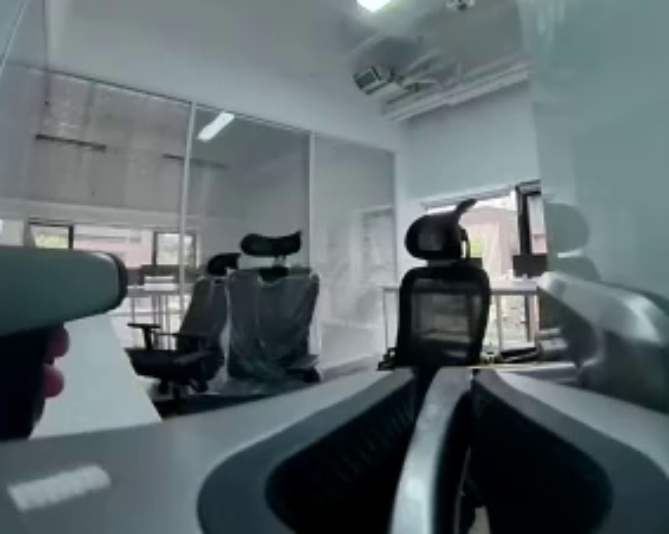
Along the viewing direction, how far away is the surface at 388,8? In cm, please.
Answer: In this image, the depth of the surface at 388,8 is roughly 318.6 cm.
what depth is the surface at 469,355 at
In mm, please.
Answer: The surface at 469,355 has a depth from the camera of 776 mm.
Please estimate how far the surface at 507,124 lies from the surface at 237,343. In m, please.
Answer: The vector from the surface at 507,124 to the surface at 237,343 has a length of 3.267 m.
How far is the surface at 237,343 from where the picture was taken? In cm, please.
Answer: The surface at 237,343 sits 197.0 cm from the camera.
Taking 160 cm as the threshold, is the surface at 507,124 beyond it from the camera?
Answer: Yes.
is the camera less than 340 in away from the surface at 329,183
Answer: Yes.
